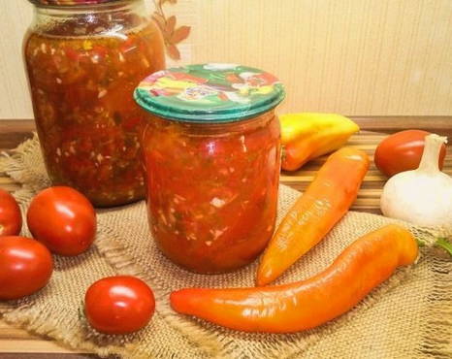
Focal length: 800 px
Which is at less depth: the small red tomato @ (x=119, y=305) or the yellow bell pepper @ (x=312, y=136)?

small red tomato

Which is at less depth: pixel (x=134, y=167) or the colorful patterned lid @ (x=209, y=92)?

colorful patterned lid @ (x=209, y=92)

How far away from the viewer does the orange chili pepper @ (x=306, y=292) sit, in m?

0.467

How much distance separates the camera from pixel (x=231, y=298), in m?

0.462

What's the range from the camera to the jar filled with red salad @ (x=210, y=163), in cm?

45.8

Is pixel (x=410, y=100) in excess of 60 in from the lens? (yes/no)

no

